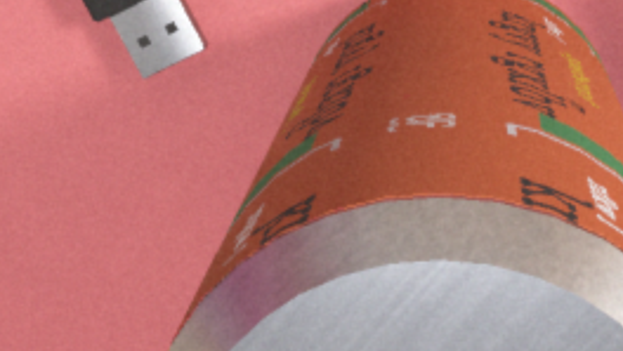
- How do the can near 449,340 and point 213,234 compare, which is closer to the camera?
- the can near 449,340
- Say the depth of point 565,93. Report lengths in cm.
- 17.0 cm
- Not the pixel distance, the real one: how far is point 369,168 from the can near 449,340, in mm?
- 20 mm
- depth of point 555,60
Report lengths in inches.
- 7.4 in
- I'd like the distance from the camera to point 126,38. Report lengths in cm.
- 24.7 cm
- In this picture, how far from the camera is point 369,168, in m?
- 0.132 m
